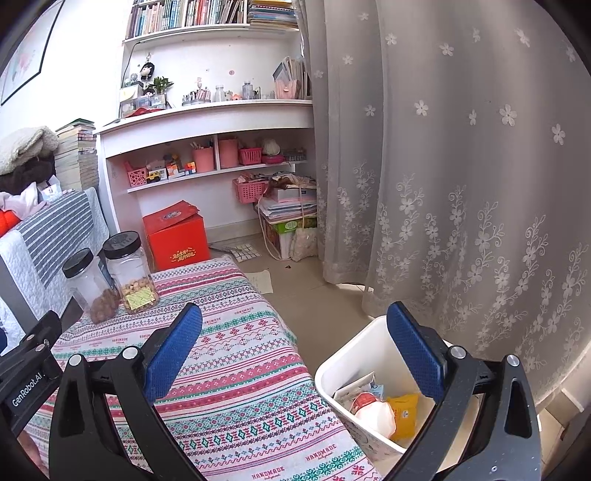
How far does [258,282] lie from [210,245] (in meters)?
0.494

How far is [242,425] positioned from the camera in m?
0.227

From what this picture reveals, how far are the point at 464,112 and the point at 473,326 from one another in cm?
47.9

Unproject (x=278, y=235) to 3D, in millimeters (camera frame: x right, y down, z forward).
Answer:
(-84, -29, 1096)

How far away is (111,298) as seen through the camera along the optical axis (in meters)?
0.390

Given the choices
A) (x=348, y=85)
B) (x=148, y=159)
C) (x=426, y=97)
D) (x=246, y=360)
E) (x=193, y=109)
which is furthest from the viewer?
(x=148, y=159)

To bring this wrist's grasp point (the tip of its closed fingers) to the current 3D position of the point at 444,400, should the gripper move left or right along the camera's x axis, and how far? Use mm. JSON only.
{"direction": "right", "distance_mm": 41}

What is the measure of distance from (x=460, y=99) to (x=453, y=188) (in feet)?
0.721

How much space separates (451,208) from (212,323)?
23.66 inches

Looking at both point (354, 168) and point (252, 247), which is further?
point (252, 247)

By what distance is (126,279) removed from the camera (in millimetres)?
373

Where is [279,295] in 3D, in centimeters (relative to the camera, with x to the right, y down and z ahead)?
(-6.7, 21.3, 88.6)

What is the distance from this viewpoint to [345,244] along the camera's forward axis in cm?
80.6

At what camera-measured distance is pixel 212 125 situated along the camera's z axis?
0.732 meters

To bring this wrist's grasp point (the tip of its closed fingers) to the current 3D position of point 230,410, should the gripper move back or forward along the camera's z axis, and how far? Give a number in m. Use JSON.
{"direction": "forward", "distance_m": 0.117}

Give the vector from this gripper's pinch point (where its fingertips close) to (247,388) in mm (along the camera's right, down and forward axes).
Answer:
(-73, 182, 154)

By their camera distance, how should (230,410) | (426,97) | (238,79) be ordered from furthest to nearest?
(238,79), (426,97), (230,410)

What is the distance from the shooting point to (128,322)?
0.372 metres

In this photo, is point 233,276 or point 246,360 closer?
point 246,360

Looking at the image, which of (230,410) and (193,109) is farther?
(193,109)

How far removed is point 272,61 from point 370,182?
1.004 m

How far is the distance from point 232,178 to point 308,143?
47.6 cm

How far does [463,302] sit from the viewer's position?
15.25 inches

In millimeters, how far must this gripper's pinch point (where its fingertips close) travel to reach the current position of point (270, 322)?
311

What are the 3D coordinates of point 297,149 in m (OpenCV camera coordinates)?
(0.009, -0.500, 1.173)

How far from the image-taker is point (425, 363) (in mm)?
65

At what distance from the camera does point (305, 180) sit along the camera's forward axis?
3.418ft
